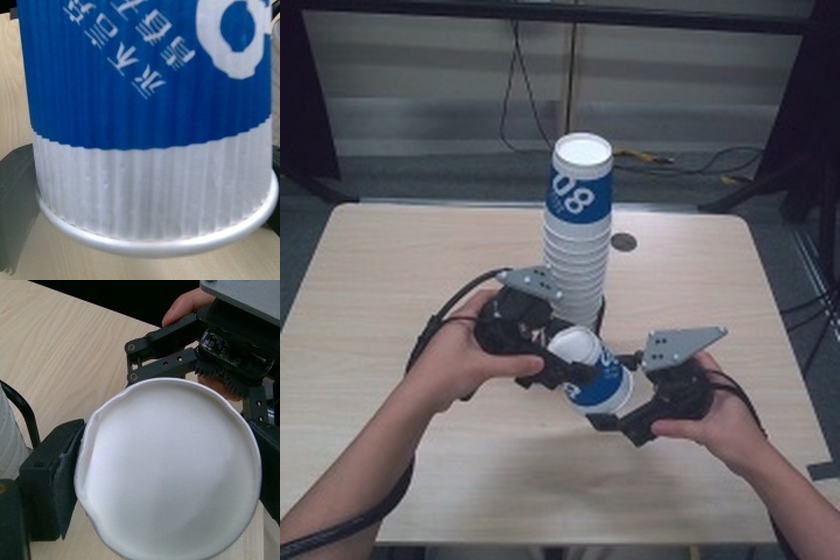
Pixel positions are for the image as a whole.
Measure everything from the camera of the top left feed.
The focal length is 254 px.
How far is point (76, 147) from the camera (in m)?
0.06
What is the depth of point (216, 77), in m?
0.05
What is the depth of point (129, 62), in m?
0.05
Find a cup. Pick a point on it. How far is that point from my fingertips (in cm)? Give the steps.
Where the fingertips would meet: pixel (142, 154), depth ~ 11.2 cm
Cup: pixel (150, 117), depth ~ 5.1 cm
Forward = object depth - fingertip depth = 5.1 - 11.2 = -6.1 cm
Right of the fingertips ~ -0.3 cm
Down from the fingertips ~ -1.1 cm
Straight-line distance = sqrt(forward**2 + right**2 + down**2) = sqrt((-6.1)**2 + (-0.3)**2 + (-1.1)**2) = 6.2 cm
